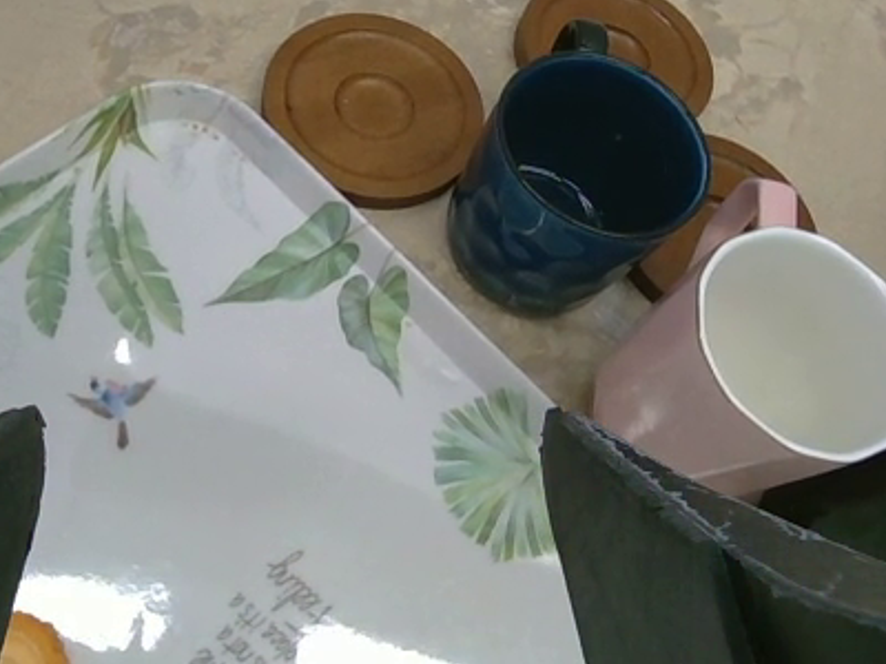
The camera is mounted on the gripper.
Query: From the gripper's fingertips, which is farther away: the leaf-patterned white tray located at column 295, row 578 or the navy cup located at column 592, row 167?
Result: navy cup
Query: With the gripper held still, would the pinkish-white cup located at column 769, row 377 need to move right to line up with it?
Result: no
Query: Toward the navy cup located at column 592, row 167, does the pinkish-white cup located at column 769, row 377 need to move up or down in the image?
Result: up
